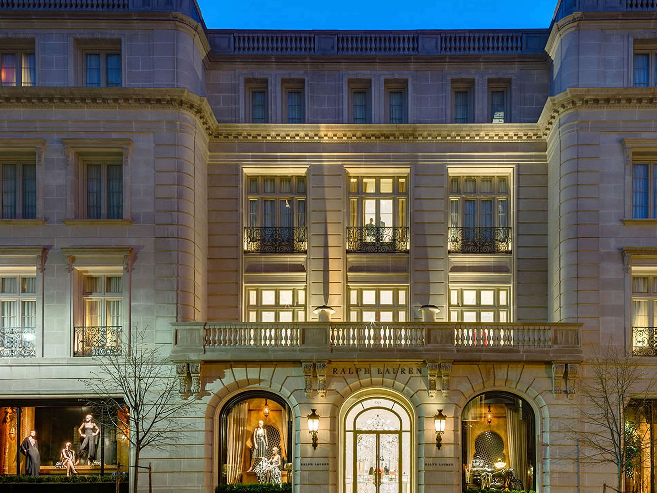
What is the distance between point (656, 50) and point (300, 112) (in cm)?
1361

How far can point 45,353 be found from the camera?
2881 cm

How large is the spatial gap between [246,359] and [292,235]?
20.1 ft

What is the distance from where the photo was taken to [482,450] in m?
28.6

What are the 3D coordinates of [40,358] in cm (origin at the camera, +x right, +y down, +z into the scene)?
(-988, 387, 2869)

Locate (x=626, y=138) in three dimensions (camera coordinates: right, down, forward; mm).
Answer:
(10494, -3803, 28272)

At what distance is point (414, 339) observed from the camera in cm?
2780

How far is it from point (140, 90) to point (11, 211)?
252 inches

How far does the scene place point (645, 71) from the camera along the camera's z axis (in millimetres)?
29211

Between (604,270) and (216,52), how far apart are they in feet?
55.9

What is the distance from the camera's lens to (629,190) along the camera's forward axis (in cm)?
2833

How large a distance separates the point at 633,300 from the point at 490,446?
7225 millimetres

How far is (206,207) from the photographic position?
3200cm

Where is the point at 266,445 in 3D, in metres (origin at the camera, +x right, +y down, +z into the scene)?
(-2.21, 7.10, 29.17)

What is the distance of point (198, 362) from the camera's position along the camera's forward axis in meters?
28.2

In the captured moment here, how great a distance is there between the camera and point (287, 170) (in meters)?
32.2

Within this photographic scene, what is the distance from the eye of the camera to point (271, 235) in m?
32.1

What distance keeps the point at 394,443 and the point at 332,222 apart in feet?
28.4
